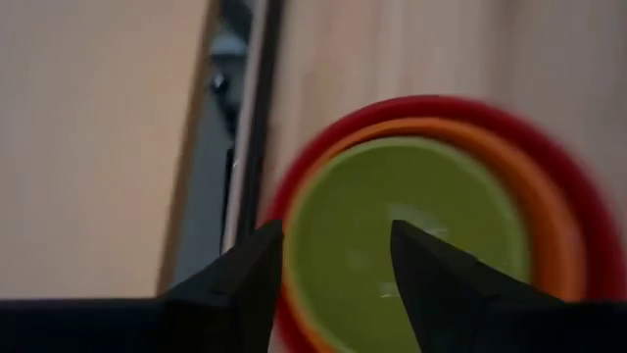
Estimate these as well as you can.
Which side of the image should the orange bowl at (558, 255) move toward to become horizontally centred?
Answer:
left
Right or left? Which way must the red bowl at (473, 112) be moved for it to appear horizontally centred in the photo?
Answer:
left
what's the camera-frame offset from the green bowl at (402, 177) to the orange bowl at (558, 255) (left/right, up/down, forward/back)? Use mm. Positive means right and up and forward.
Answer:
[95, -55, -62]
